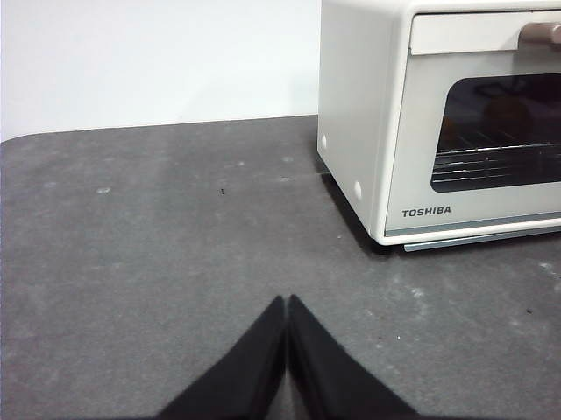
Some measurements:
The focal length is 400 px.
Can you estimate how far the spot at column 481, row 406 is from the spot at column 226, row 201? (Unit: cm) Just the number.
31.4
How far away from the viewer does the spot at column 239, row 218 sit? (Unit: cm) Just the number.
42.4
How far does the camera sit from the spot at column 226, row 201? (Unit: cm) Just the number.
45.6
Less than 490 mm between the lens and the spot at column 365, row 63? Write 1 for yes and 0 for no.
1
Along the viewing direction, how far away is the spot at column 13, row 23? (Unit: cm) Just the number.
59.0
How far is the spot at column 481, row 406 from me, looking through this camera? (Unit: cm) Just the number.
23.5
